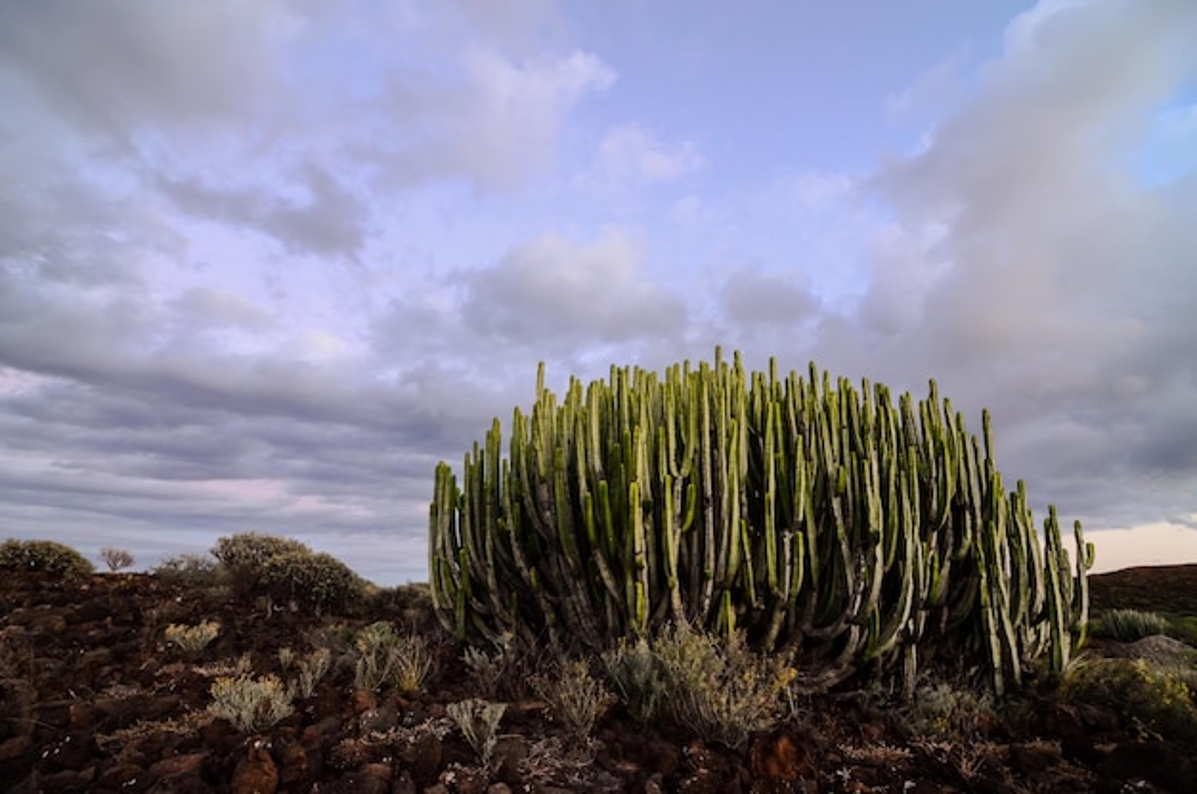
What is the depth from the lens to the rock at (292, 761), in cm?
518.0
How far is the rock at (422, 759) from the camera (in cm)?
524.6
